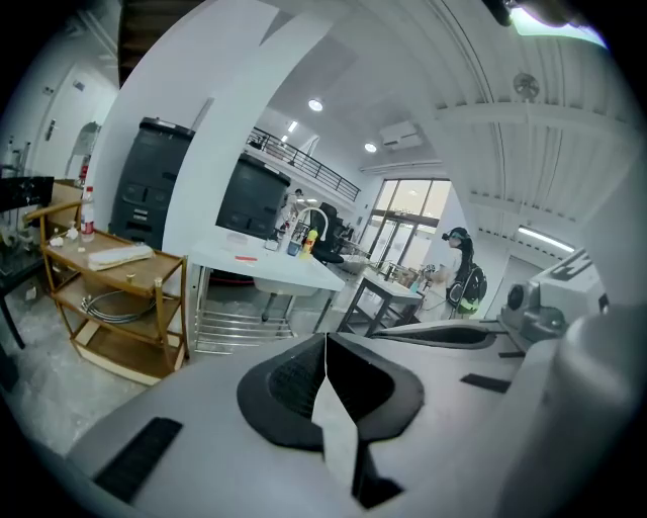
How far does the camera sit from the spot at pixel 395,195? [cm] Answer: About 616.5 centimetres.
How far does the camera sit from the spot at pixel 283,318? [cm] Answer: About 120.7 centimetres.
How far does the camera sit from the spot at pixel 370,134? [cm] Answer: About 478.0 centimetres.
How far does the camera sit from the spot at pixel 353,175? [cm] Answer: About 651.8 centimetres.
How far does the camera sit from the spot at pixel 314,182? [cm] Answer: About 591.1 centimetres.
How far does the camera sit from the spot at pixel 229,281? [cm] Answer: About 115.7 centimetres.
